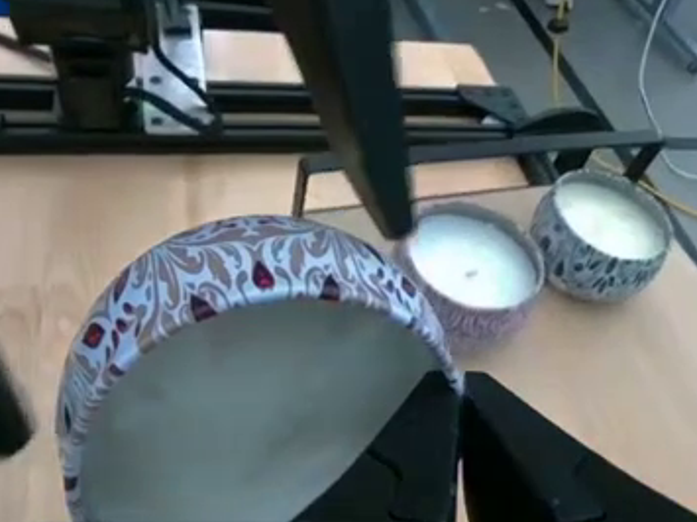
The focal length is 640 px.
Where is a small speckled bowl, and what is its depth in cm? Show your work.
Position in the image: (597, 275)
Opposite edges: (539, 208), (658, 267)
Span in the image = sqrt((658 - 539)^2 + (267 - 208)^2) = 133 px
True span: about 5.7 cm
Distance = focal length * true span / span in the image = 640 * 5.7 / 133 = 27.4 cm
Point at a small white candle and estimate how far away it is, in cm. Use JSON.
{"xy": [472, 261], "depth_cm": 25.3}
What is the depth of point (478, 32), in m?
2.514
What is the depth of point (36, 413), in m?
0.355
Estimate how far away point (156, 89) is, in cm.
51.7
